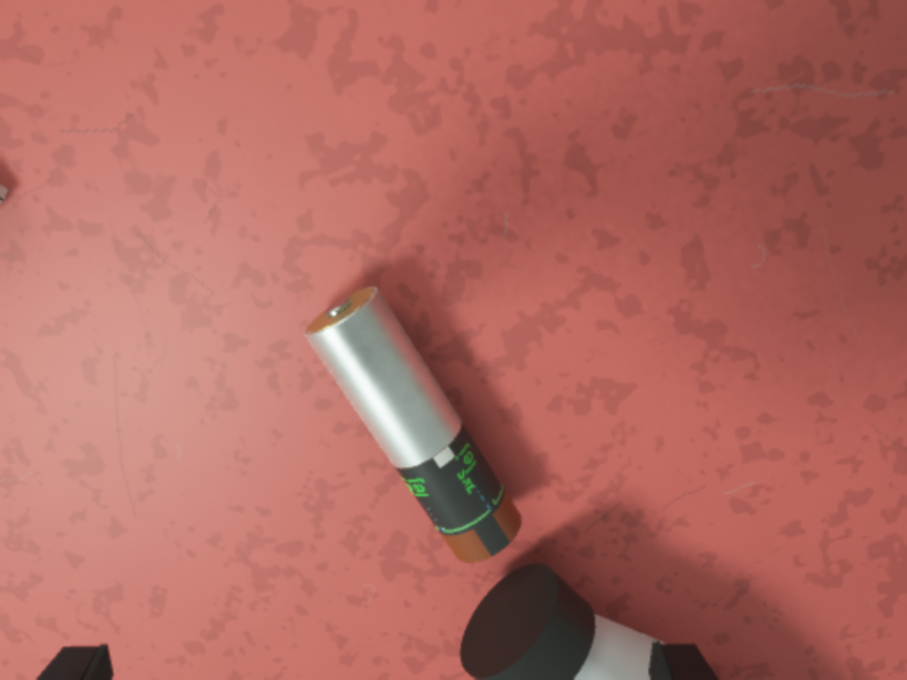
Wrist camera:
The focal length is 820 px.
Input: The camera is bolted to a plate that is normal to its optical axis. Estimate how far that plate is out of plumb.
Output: about 68°
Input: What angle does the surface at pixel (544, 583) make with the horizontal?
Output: about 90°
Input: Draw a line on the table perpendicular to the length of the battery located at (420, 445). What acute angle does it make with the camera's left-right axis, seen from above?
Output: about 34°
